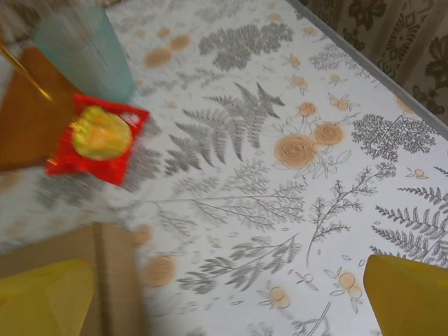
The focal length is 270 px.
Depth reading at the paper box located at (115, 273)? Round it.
about 0.20 meters
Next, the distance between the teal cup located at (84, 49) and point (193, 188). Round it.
about 0.17 meters
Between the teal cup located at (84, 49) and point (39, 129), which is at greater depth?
point (39, 129)
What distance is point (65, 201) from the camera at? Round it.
about 0.29 meters
